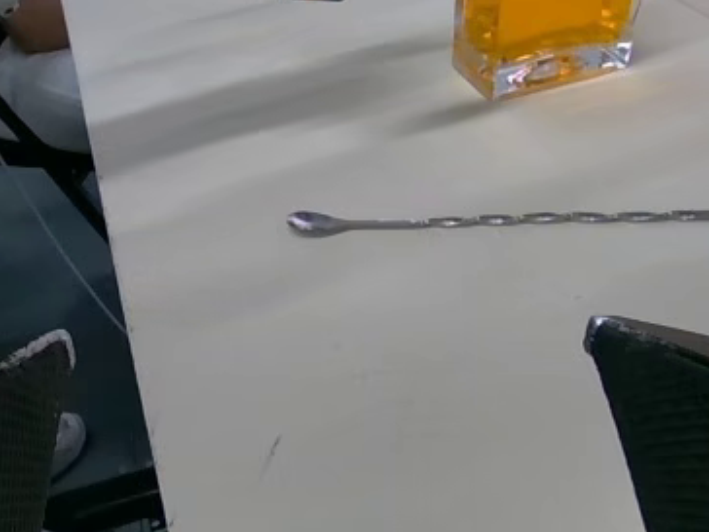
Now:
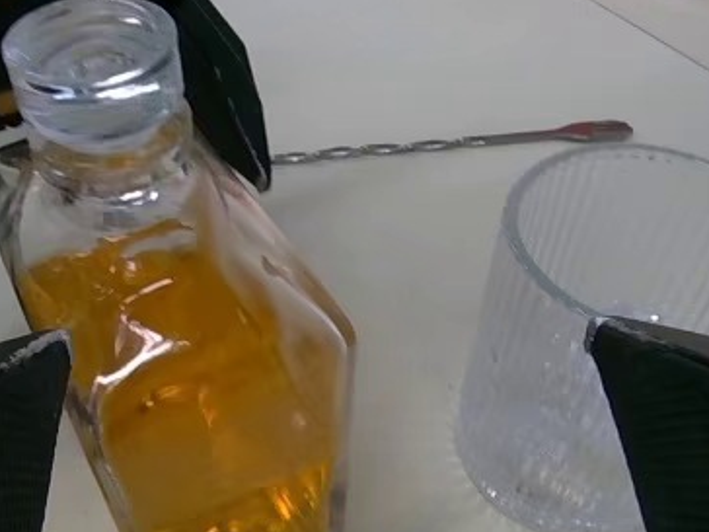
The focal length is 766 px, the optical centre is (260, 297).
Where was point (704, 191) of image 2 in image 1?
out of view
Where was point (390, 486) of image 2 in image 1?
out of view
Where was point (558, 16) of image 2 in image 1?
out of view
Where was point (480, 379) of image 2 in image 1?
hidden
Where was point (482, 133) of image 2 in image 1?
[692, 209]
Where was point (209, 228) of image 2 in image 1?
moved
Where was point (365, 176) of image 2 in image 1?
[570, 243]
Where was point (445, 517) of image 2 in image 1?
out of view
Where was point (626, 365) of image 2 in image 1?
on the gripper
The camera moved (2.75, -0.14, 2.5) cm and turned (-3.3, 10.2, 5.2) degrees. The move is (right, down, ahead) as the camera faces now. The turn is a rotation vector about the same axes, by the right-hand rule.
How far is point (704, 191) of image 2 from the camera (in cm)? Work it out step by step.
Match in image 1: out of view, so can't triangulate
Estimated depth: about 18.9 cm
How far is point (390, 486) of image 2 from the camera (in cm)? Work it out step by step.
Match in image 1: out of view, so can't triangulate
Estimated depth: about 23.7 cm
